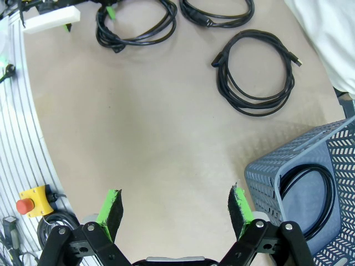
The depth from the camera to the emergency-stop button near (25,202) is 36.1 centimetres.
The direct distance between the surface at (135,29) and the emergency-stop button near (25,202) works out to 45.5 centimetres.
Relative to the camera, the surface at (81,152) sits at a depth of 32.1 centimetres.
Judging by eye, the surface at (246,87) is 33.9 centimetres from the camera.
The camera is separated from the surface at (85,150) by 32.1 centimetres.
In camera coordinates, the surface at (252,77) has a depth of 34.0 centimetres.
